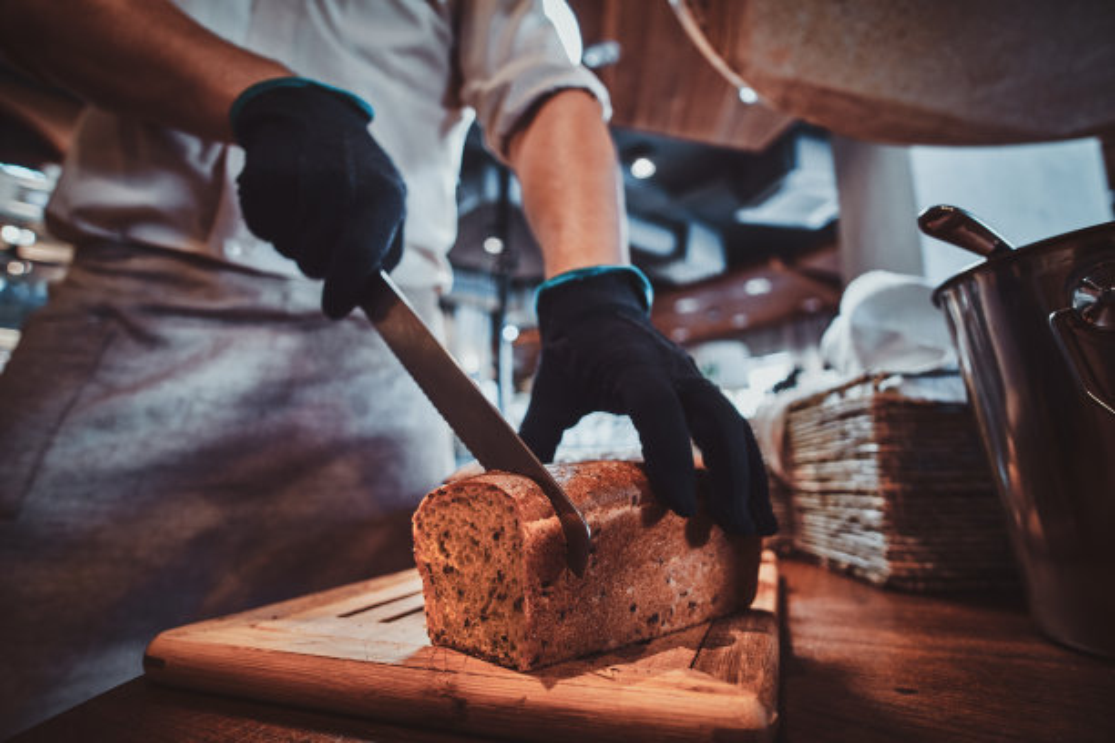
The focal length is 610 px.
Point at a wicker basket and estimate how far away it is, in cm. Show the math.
Position in the image: (895, 490)
Edges: (789, 407), (1013, 585)
Apparent size = √((1013 - 789)² + (585 - 407)²) = 286 px
Physical size ≈ 20.3 cm
Distance from the camera = focal length · physical size / apparent size = 610 · 20.3 / 286 = 43.3 cm
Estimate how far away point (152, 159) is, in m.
0.461
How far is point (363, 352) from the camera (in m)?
0.529
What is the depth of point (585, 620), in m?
0.301
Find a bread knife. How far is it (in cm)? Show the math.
Position in the image: (467, 407)
Edges: (368, 283), (587, 563)
Apparent size = √((587 - 368)² + (563 - 283)²) = 355 px
Physical size ≈ 19.5 cm
Distance from the camera = focal length · physical size / apparent size = 610 · 19.5 / 355 = 33.5 cm
